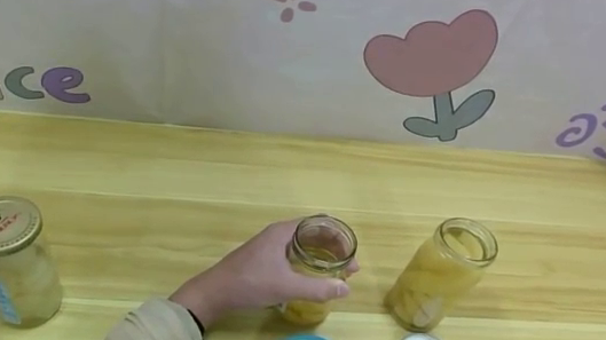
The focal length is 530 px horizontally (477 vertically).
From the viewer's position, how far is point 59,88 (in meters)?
0.612

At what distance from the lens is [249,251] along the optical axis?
0.468 m

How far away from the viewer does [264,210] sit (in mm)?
612

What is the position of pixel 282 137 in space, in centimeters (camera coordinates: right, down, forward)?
(-2.7, -4.9, 70.5)

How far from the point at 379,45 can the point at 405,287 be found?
285mm

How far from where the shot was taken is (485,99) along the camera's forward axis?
2.270ft

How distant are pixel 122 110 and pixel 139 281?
25.7 cm

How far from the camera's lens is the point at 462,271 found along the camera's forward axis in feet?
1.539

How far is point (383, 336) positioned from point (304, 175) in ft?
0.745

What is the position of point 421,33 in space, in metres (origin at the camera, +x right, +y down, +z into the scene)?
(0.128, -0.166, 0.583)

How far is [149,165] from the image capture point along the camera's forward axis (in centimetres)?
62.8

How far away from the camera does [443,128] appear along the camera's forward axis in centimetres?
73.0

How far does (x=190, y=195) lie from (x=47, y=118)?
0.227m

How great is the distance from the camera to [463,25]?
22.95 inches

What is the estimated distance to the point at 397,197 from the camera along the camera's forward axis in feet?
2.188

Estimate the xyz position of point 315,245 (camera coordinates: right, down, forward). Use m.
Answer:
(0.011, 0.075, 0.486)

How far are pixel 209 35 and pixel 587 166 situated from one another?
0.568 metres
